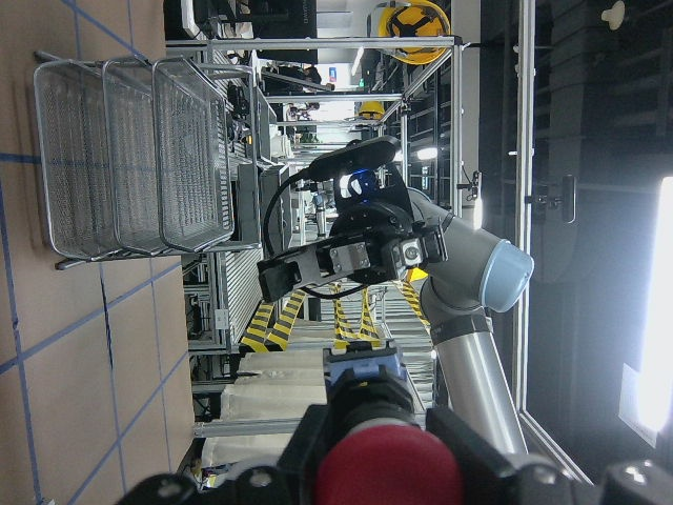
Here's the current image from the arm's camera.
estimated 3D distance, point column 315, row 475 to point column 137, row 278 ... 94.0 cm
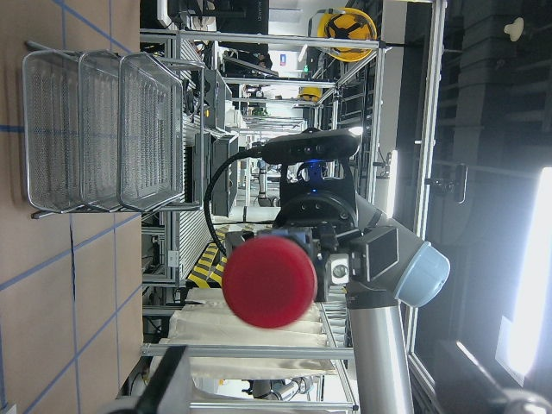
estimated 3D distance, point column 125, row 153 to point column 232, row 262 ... 50.2 cm
